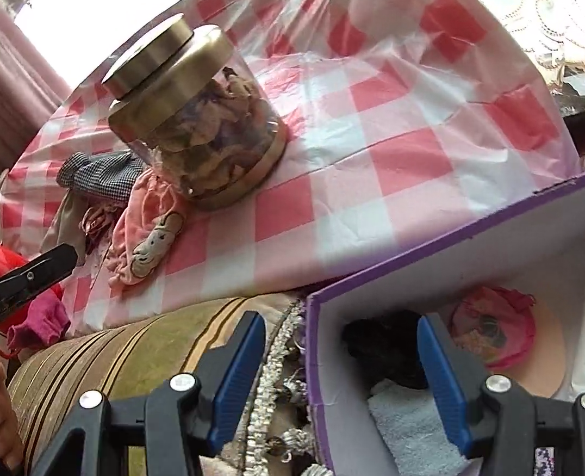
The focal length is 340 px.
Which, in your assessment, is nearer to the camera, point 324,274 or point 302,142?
point 324,274

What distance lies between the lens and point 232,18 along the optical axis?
1.791ft

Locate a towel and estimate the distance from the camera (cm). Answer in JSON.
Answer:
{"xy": [413, 436], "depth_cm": 21.1}

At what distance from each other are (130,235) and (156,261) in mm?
54

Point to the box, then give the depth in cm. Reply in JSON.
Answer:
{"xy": [543, 240], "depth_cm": 21.2}

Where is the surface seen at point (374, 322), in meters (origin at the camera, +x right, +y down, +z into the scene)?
(0.063, 0.066, 0.249)

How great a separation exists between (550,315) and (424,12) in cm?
30.1

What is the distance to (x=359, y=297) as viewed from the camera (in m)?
0.23

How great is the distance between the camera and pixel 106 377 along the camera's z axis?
193 millimetres

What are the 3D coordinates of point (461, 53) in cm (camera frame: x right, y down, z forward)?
(14.6, -16.7, 23.9)

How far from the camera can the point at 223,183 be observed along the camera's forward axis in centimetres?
31.2

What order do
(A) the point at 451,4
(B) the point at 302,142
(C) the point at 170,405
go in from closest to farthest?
1. (C) the point at 170,405
2. (A) the point at 451,4
3. (B) the point at 302,142

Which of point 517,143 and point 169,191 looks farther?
point 169,191

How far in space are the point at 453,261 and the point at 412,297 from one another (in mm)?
47

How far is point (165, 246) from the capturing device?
33.5 centimetres

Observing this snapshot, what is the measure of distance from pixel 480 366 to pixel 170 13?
79.7cm

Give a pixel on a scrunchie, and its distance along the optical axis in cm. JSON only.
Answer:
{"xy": [380, 343], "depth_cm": 22.9}

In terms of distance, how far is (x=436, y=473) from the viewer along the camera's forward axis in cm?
19.2

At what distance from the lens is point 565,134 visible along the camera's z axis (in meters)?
0.20

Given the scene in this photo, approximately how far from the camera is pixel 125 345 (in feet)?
0.73
